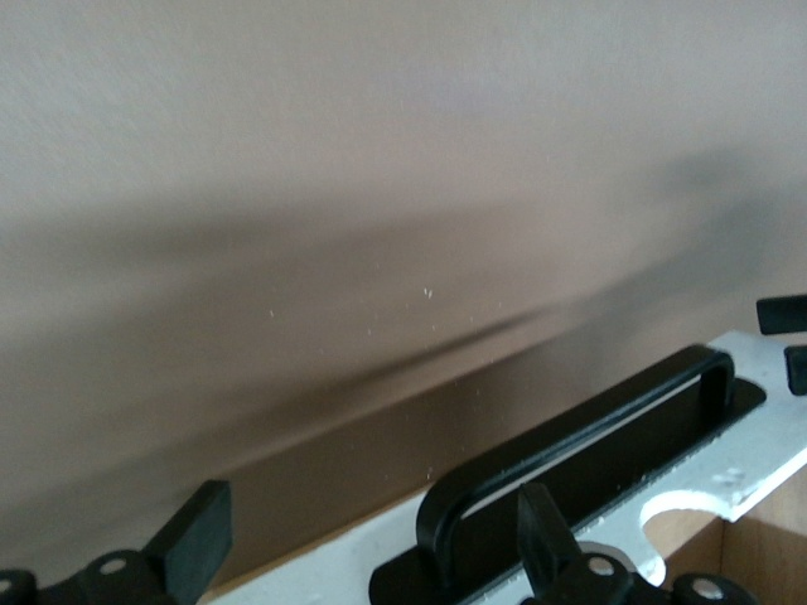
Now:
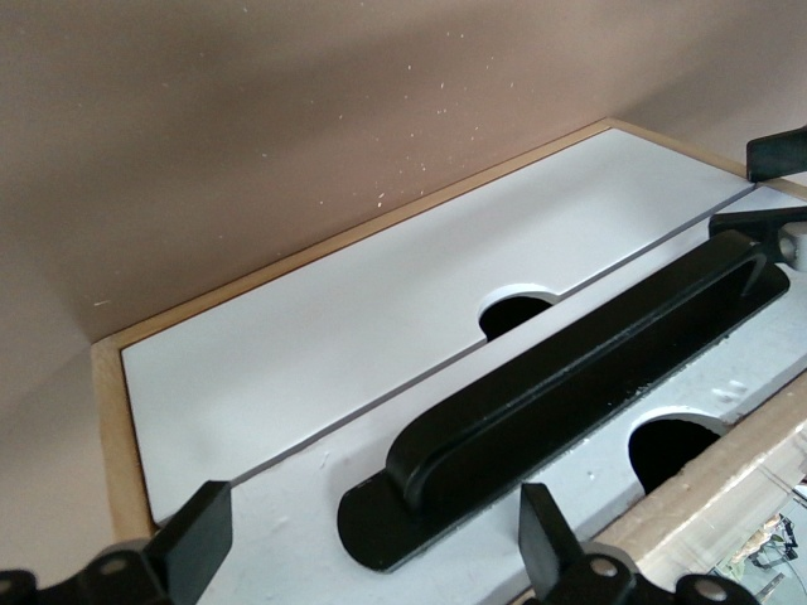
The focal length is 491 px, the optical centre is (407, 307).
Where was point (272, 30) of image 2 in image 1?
[371, 369]
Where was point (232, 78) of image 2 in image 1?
[341, 399]
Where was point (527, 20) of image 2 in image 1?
[536, 347]
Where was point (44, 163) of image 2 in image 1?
[213, 459]
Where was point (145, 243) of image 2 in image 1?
[259, 512]
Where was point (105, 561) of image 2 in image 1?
on the gripper
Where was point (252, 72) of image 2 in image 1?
[354, 394]
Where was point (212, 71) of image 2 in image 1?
[330, 395]
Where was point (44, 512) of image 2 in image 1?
out of view
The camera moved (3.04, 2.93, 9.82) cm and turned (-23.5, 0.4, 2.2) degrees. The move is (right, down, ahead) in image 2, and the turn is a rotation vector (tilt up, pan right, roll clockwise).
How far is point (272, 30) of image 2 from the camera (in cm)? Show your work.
In image 1: (371, 369)
Lens distortion: small
With the camera's turn undone = (371, 369) rotated by (23.5, -0.4, -2.2) degrees = (365, 165)
Shift in y = 165 − 30 = 135 px
Pixels from centre = 165 − 307 = -142 px
Depth = (focal length × move down − pixels from centre × move ahead) ÷ shift = (491 × 2.93 − (-142) × 9.82) ÷ 135 = (1438.63 − (-1394.44)) ÷ 135 = 2833.07 ÷ 135 = 21.0 cm
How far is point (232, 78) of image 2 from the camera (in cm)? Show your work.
In image 1: (341, 399)
Lens distortion: small
With the camera's turn undone = (341, 399) rotated by (23.5, -0.4, -2.2) degrees = (337, 197)
Shift in y = 197 − 78 = 119 px
Pixels from centre = 197 − 307 = -110 px
Depth = (focal length × move down − pixels from centre × move ahead) ÷ shift = (491 × 2.93 − (-110) × 9.82) ÷ 119 = (1438.63 − (-1080.2)) ÷ 119 = 2518.83 ÷ 119 = 21.2 cm
